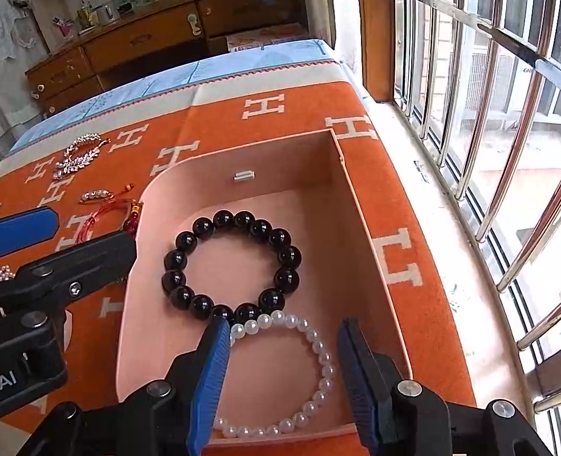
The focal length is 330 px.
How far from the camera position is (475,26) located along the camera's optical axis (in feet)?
1.33

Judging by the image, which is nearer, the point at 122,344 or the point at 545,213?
the point at 122,344

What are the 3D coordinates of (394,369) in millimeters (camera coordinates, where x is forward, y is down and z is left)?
(83, 41, -33)

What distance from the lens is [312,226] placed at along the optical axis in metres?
0.22

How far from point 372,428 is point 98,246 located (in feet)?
0.36

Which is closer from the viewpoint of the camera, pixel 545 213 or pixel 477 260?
pixel 545 213

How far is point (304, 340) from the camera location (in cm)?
16.8

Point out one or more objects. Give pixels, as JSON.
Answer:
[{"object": "pearl bracelet", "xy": [311, 351]}, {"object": "pink box", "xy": [366, 224]}]

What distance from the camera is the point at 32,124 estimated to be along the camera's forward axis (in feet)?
3.85

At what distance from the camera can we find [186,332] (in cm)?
18.1

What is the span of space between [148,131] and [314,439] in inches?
14.61

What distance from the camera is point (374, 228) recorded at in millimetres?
216

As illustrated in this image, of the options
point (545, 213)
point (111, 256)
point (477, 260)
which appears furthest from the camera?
point (477, 260)

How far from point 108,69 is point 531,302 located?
1548 millimetres

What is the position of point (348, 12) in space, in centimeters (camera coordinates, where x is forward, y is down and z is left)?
(63.1, -51.3, -15.7)

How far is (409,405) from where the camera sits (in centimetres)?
6.6

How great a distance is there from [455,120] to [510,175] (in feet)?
0.80

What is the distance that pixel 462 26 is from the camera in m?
0.46
